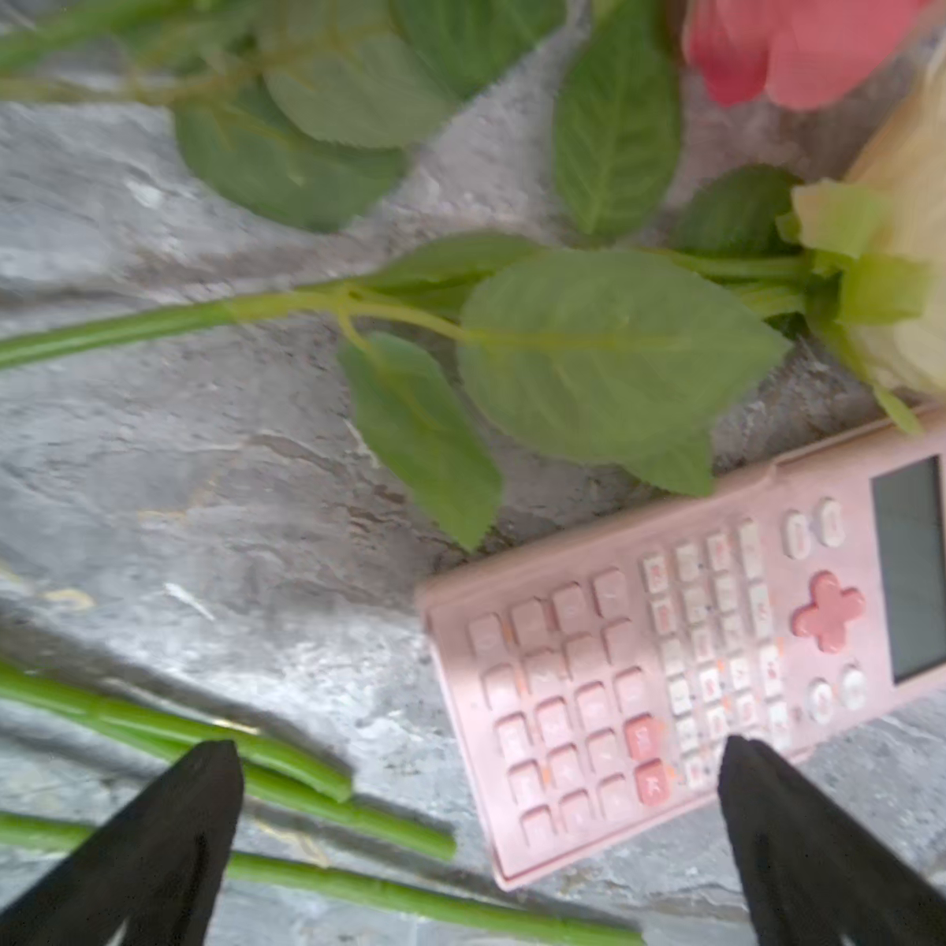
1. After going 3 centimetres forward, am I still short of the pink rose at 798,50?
yes
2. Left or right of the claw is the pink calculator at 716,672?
right
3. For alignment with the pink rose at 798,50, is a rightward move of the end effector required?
yes
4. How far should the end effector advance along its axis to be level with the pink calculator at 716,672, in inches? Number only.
1.8
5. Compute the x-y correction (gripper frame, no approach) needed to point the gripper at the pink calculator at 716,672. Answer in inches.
right by 2.5 / down by 1.0
